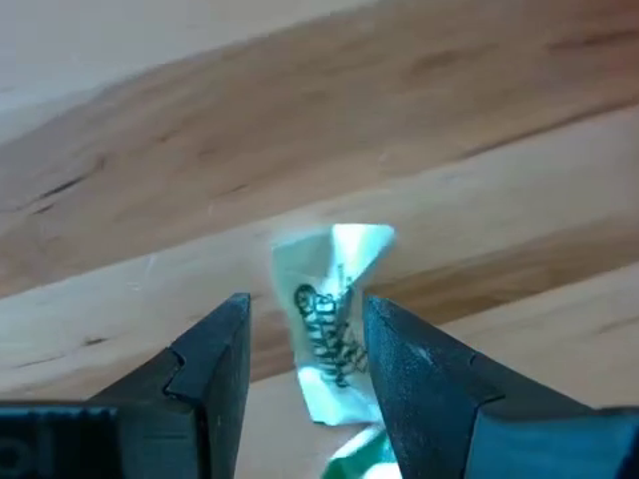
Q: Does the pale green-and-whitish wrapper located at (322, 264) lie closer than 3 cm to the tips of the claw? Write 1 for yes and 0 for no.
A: 1
